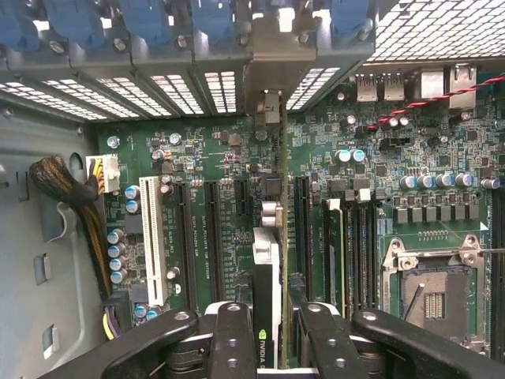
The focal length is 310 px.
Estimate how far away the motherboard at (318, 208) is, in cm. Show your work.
Real span ≈ 27.0 cm
Edges: (114, 192), (492, 222)
Span in pixels = √((492 - 114)² + (222 - 192)²) = 379 px
Depth = focal length · real span / span in pixels = 310 · 27.0 / 379 = 22.1 cm
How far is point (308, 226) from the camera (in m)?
0.215
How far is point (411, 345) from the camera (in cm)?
8.2
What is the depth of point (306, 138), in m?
0.215
